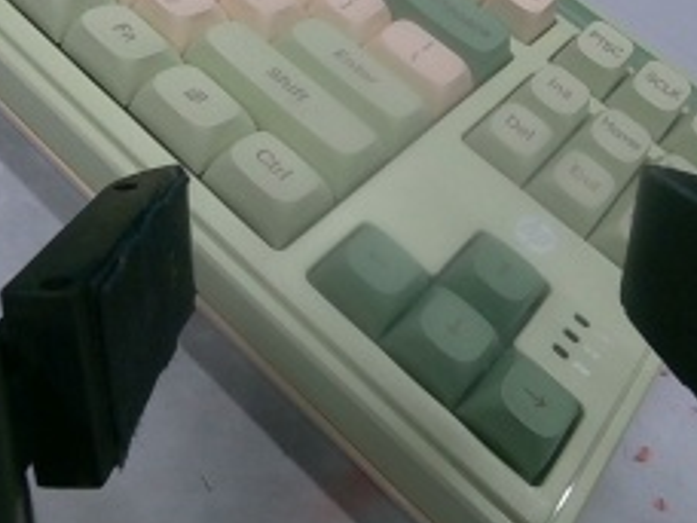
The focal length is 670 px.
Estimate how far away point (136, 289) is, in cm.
7.5
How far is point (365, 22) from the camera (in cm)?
17.2
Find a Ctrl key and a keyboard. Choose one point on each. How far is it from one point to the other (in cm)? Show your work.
Ctrl key: at (261, 178), depth ≈ 13.5 cm
Keyboard: at (221, 10), depth ≈ 16.2 cm
Gap across the image ≈ 4.4 cm
Depth gap = 16.2 − 13.5 = 2.7 cm
Straight-line distance = √(gap across the image² + depth gap²) = √(4.4² + 2.7²) = 5.2 cm
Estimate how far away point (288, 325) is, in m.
0.13
